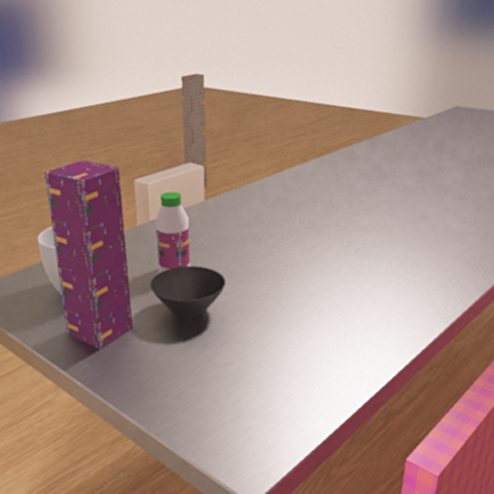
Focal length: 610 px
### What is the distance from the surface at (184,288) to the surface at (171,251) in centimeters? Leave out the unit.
7.3

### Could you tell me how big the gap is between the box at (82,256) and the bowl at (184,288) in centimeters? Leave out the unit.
3.5

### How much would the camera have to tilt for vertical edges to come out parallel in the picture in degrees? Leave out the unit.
24

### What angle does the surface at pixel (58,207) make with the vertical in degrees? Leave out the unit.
0

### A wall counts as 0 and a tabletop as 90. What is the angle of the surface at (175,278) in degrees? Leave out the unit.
33

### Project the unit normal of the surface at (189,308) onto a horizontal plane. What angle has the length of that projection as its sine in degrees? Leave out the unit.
55

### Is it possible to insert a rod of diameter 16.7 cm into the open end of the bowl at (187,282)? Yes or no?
No

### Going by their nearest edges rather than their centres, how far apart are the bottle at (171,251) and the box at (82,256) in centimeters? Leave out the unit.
13.7

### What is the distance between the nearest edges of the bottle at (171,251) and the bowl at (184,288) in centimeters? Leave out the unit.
4.8

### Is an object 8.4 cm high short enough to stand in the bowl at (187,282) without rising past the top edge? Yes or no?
No

